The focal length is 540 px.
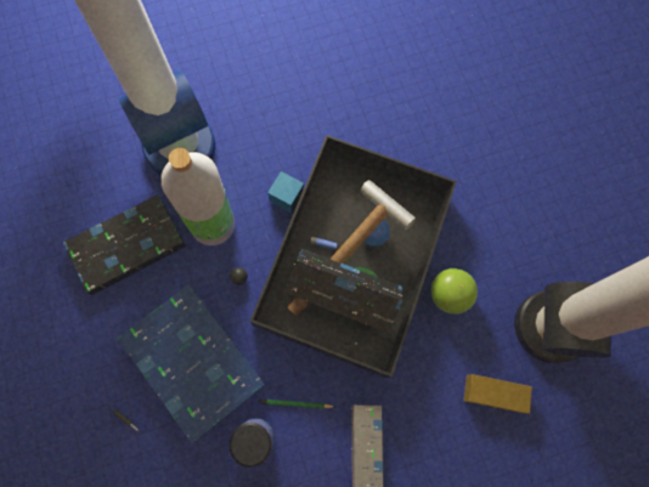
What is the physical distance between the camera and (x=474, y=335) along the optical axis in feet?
3.347

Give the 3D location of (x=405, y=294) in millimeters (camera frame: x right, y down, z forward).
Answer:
(152, 97, 1031)

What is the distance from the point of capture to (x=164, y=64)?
2.791 feet

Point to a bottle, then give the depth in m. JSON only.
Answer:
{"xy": [198, 196], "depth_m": 0.807}

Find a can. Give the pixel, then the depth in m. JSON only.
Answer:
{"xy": [252, 442], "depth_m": 0.836}

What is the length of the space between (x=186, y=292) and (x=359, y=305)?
0.315m

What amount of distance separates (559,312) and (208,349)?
597 mm

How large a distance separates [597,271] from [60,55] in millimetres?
1181

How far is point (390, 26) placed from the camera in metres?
1.189

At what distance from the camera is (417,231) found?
1.065 m

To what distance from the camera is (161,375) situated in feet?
3.076

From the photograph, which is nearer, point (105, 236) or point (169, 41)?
point (105, 236)

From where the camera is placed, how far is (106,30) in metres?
0.751

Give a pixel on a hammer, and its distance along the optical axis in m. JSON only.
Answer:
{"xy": [366, 228], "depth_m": 0.976}

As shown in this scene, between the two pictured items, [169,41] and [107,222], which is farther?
[169,41]

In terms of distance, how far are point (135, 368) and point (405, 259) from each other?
542 mm

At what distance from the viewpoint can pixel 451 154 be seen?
1.115 m

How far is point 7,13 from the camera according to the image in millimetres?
1151

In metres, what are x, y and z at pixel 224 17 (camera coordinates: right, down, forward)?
(-0.220, -0.494, 1.175)

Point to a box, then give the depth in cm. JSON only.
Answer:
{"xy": [497, 394], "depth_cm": 96.1}
